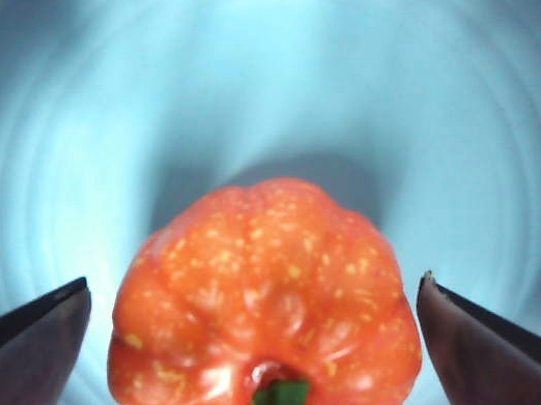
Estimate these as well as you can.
please estimate depth for point (480,339)
A. 0.105 meters B. 0.219 meters

A. 0.105 meters

Need depth of point (105,20) from the camera.
A. 0.141 meters B. 0.075 meters

A. 0.141 meters

Give the depth of point (472,54) relative to the camera.
A. 0.270 meters B. 0.141 meters

B. 0.141 meters

How much distance separates the camera from point (131,256)?
A. 0.101 meters B. 0.065 meters C. 0.157 meters D. 0.042 meters

C. 0.157 meters

What is the distance between the camera and point (382,325)?
A. 0.060 meters B. 0.178 meters C. 0.308 meters D. 0.103 meters

D. 0.103 meters

how far away is point (262,192) from the camera in this shot
A. 0.117 meters B. 0.060 meters

A. 0.117 meters

Length of the straight line joining point (262,192) and point (64,393)?
A. 0.063 meters B. 0.102 meters

B. 0.102 meters

I'd like the distance from the camera to point (64,393).
A. 0.312 meters B. 0.220 meters C. 0.155 meters

C. 0.155 meters

